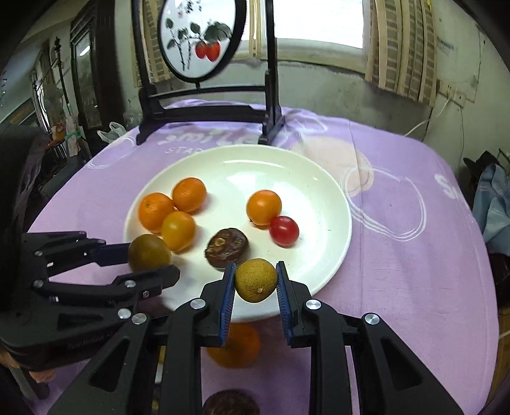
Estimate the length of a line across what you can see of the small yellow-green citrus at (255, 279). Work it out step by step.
Physical size: about 2.6 cm
Edges: (255, 258), (255, 303)
Apparent size = 303 - 258 = 45 px
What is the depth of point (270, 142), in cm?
34.8
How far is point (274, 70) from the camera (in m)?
0.284
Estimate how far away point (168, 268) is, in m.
0.131
